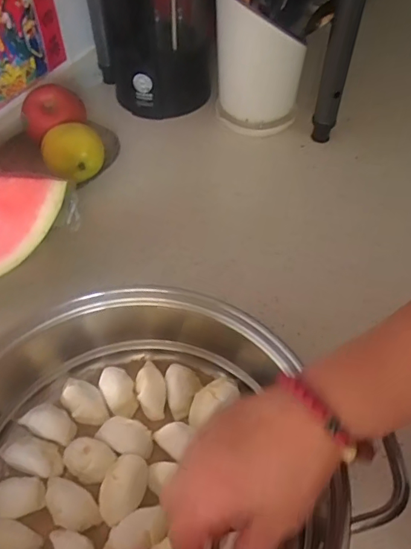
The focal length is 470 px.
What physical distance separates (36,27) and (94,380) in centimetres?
46.9

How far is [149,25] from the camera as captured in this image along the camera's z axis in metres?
0.580

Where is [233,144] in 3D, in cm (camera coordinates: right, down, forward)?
(4.0, -18.0, 64.6)

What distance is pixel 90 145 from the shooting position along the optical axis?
0.562m

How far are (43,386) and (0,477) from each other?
77 mm

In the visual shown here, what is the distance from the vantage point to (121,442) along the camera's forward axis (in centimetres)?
37.6

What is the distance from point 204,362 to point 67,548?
0.177m

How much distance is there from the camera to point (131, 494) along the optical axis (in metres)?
0.355

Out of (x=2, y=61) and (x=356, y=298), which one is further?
(x=2, y=61)

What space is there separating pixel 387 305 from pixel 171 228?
250 mm

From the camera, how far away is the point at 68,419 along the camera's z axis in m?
0.393

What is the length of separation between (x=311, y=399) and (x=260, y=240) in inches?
12.01

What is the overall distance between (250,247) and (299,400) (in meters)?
0.292

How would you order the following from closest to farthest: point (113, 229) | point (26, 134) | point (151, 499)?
point (151, 499) < point (113, 229) < point (26, 134)

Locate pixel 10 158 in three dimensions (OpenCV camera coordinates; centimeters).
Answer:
(-26.4, -15.7, 63.3)

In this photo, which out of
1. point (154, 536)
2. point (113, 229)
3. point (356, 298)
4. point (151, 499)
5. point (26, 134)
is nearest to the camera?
point (154, 536)

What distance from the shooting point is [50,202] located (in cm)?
43.0

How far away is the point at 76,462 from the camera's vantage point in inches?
14.60

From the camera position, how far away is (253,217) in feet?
1.869

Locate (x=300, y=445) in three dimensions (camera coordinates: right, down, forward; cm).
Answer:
(5.0, 9.0, 25.2)

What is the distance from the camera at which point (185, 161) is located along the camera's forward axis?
629mm

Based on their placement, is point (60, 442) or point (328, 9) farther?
point (328, 9)

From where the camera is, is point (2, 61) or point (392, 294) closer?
point (392, 294)
